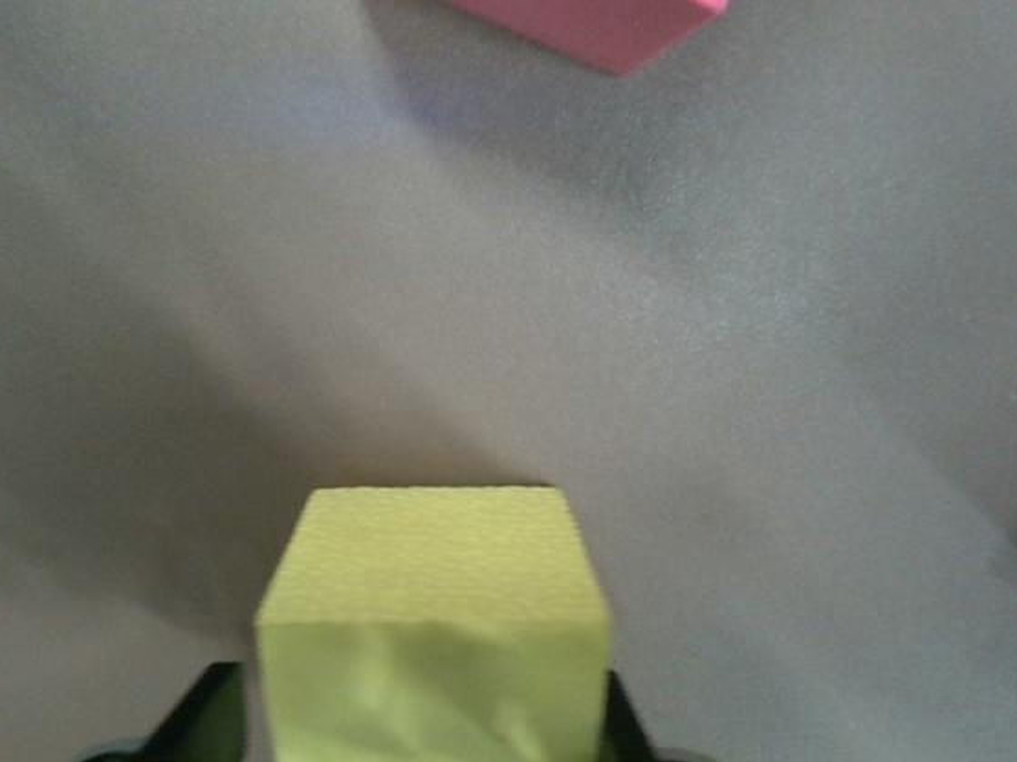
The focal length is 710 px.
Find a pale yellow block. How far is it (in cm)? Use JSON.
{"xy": [435, 627], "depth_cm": 11.2}
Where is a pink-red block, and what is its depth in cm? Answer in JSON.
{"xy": [612, 35], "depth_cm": 11.8}
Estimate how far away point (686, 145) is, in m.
0.15
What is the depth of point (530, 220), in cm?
15.2
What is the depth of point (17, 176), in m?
0.15
